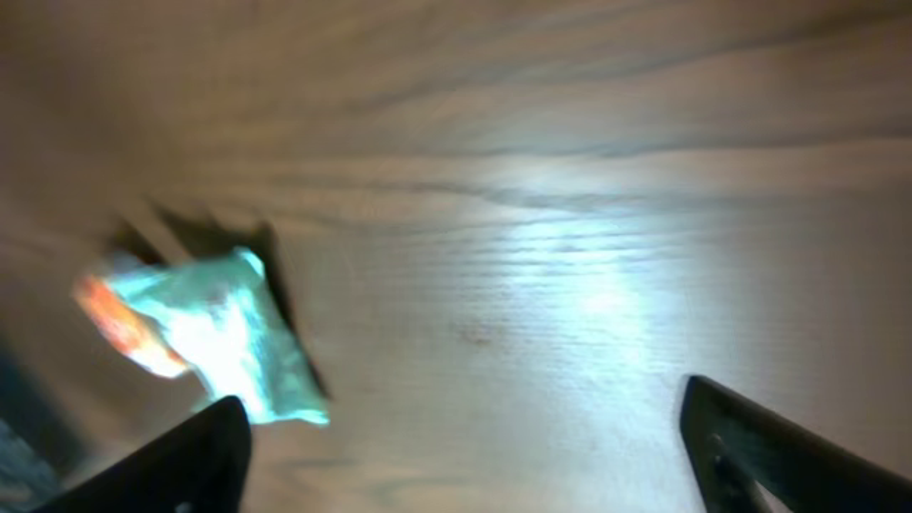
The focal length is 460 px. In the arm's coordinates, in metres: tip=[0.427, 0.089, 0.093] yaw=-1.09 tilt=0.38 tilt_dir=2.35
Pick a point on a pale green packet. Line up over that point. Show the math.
Pale green packet: pixel (204, 298)
Where the gripper would land: (547, 219)
Offset right in the picture ≈ -0.158 m
Offset up in the picture ≈ -0.059 m
Picture right, in the arm's axes = (cos(yaw), sin(yaw)) = (cos(-1.09), sin(-1.09)) = (0.462, -0.887)
Picture up, in the arm's axes = (-sin(yaw), cos(yaw)) = (0.887, 0.462)
Move = offset right × picture right + offset up × picture up = -0.158 × (0.462, -0.887) + (-0.059) × (0.887, 0.462) = (-0.125, 0.113) m
New position = tip + move = (0.427, 0.089) + (-0.125, 0.113) = (0.302, 0.202) m
Distance to move = √((-0.125)² + 0.113²) = 0.169 m
Lined up to begin with (within 0.02 m)? 0.169 ≥ 0.02, so no
